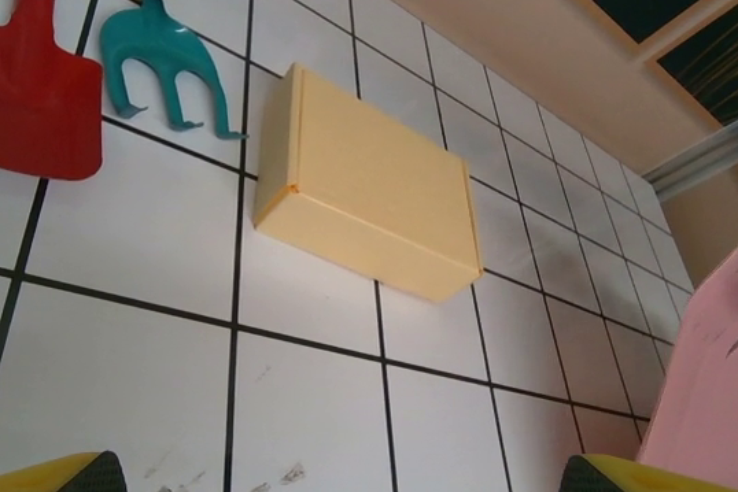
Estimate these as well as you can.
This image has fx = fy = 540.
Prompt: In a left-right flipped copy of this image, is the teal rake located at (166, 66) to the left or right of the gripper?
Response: Right.

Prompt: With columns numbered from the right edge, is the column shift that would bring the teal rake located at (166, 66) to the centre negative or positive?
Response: Negative.

